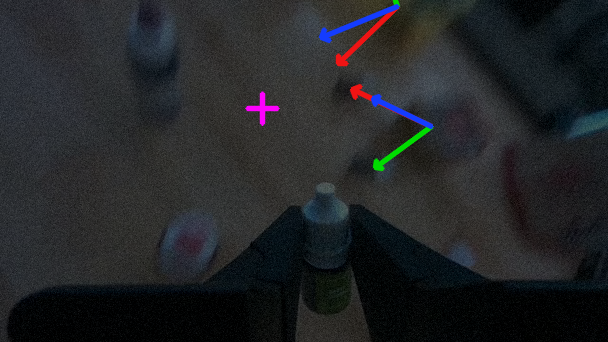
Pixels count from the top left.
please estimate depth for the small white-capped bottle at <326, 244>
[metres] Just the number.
0.094
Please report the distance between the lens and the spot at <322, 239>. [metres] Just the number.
0.094
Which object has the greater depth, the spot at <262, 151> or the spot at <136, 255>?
spot at <262, 151>
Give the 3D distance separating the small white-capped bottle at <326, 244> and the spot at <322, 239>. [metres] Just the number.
0.002
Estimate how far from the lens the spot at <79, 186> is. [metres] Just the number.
0.237
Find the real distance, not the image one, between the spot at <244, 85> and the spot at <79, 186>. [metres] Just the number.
0.171
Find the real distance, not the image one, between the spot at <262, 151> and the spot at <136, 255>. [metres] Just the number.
0.137
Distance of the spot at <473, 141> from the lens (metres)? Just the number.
0.339
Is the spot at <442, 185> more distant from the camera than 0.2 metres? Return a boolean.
True
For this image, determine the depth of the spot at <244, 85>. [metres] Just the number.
0.318
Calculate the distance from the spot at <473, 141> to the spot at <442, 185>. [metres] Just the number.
0.060
